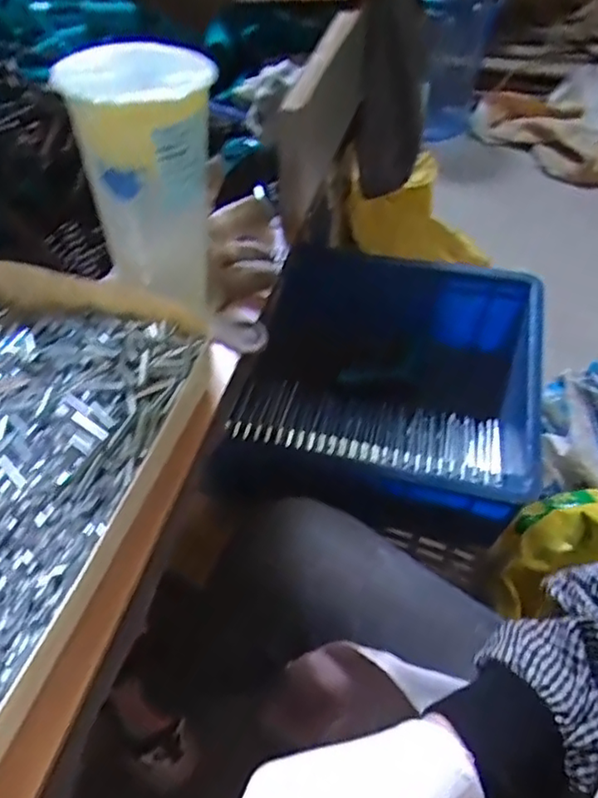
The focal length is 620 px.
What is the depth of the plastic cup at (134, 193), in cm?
39.8
